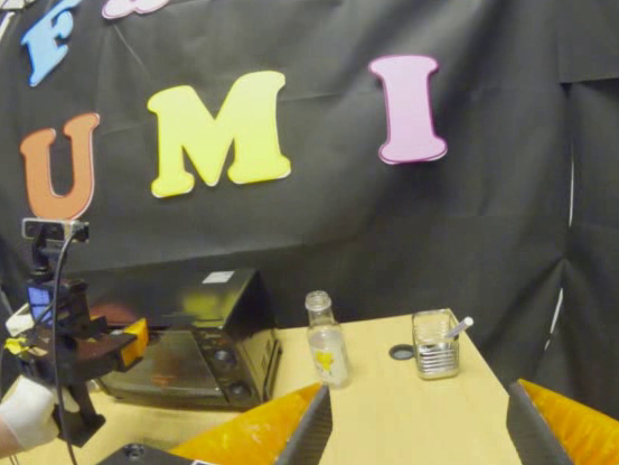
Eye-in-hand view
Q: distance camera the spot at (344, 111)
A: 77.1 cm.
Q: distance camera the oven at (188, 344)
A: 47.9 cm.
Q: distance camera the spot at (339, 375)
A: 53.6 cm.
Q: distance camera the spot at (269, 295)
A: 86.5 cm.
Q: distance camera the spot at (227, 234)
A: 84.5 cm.
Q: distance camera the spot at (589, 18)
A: 51.3 cm.
